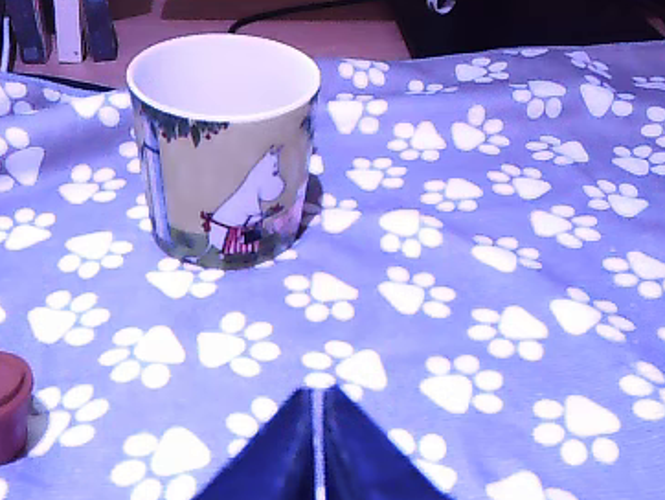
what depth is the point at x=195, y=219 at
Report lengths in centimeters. 32.4
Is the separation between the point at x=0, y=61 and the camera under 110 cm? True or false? true
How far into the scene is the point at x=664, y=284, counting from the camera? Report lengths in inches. 13.2
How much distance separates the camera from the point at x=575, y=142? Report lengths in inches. 16.2
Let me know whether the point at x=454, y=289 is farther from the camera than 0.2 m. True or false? true
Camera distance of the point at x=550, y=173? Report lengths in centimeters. 39.0
